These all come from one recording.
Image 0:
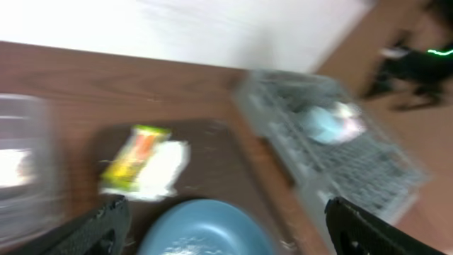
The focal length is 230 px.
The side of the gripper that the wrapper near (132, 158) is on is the left.
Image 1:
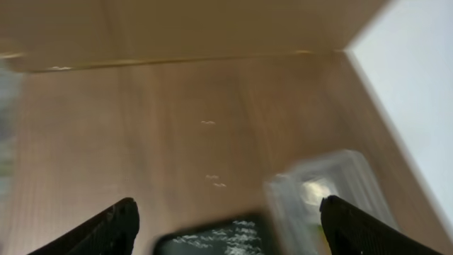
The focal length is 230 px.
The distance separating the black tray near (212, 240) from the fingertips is 324 mm.
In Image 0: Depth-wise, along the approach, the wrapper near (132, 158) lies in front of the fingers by 237 mm.
